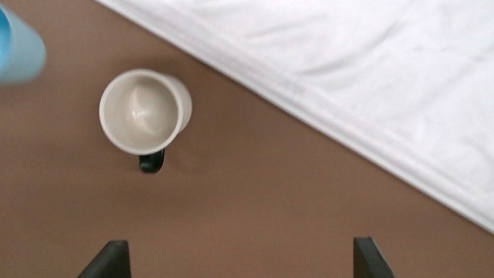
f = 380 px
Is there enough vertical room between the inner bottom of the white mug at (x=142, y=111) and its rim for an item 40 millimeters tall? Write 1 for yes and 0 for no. 1
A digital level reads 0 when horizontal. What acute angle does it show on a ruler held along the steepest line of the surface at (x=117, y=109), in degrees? About 86°.
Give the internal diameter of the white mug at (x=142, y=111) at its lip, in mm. About 89 millimeters.
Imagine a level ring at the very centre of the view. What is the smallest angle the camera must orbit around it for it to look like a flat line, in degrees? About 81°.
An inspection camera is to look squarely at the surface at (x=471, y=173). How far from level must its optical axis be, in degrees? About 89°.
